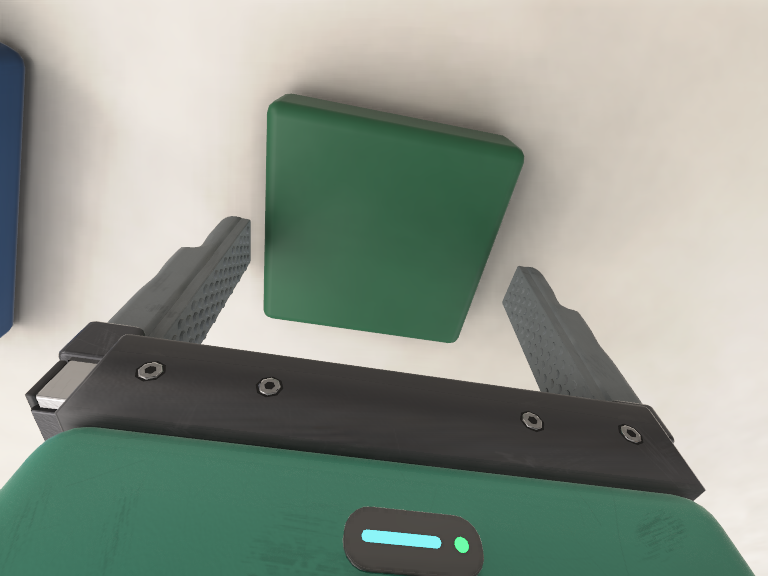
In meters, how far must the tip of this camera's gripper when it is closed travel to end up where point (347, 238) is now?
0.02

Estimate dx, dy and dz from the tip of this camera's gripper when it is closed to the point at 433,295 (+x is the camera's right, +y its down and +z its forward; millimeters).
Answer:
(23, 14, 17)

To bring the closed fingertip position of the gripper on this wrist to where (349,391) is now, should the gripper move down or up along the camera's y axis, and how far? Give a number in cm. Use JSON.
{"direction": "down", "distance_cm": 3.0}

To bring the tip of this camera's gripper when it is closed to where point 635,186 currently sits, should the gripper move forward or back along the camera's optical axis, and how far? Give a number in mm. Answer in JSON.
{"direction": "forward", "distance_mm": 20}

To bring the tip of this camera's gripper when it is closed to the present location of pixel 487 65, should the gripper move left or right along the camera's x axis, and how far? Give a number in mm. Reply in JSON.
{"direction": "right", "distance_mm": 42}

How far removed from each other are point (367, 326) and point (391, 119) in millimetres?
95

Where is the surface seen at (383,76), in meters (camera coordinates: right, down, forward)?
(0.000, -0.087, 0.159)

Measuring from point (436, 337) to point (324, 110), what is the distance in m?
0.12

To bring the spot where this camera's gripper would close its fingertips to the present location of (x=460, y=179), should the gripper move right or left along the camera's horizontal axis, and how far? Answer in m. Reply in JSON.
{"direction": "right", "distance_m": 0.030}

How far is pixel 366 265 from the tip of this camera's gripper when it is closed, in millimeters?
12

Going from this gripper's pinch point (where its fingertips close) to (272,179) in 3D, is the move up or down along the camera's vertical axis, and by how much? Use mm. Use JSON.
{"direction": "up", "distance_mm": 32}

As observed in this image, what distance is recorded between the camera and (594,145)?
6.85 inches

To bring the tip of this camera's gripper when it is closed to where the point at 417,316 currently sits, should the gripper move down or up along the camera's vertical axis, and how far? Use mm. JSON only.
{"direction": "down", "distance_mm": 24}

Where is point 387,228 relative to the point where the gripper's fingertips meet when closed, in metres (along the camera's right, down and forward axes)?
(0.001, -0.015, -0.001)

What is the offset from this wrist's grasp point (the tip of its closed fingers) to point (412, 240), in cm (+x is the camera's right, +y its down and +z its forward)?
(1.2, -1.0, 0.2)

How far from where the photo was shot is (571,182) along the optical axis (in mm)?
183

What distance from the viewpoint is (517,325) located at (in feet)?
0.51

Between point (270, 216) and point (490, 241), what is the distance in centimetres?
9.4

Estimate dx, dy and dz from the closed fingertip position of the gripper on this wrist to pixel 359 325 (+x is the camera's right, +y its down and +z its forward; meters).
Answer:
(-0.012, 0.029, 0.027)

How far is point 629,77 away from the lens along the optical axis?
0.523 feet
